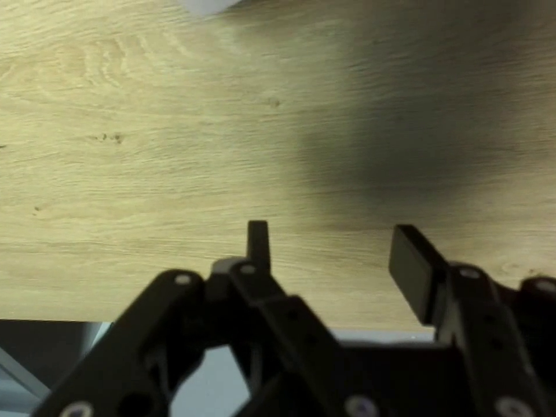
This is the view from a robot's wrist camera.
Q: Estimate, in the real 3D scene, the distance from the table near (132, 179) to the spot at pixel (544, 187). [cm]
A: 30.2 cm
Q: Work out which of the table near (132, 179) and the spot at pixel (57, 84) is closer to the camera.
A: the spot at pixel (57, 84)
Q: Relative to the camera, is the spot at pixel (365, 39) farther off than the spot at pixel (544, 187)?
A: no
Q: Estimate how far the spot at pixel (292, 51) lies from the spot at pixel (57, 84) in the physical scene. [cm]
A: 16.6 cm
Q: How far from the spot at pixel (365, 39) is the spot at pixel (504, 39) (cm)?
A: 7.3 cm
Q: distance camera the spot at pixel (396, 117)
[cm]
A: 27.9 cm
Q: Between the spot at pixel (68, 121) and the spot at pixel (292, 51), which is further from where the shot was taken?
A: the spot at pixel (68, 121)
